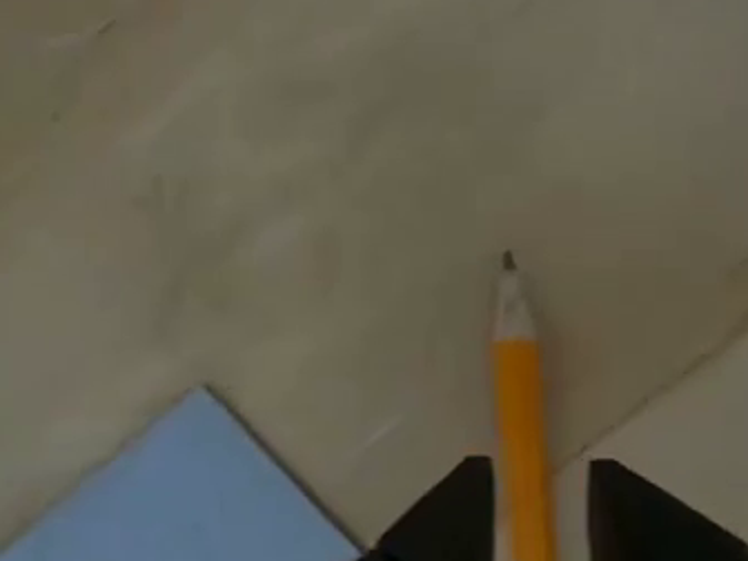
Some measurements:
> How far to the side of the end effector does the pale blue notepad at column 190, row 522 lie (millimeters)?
63 millimeters to the left, roughly.
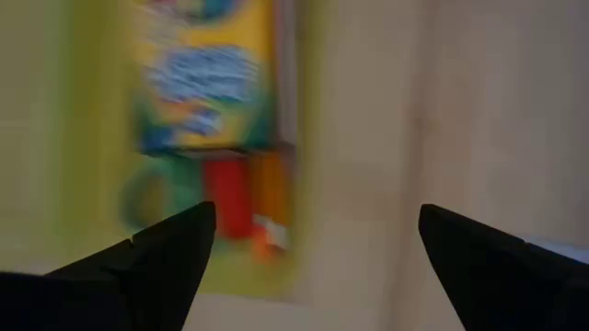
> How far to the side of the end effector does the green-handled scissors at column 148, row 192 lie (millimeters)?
99 millimeters to the left, roughly.
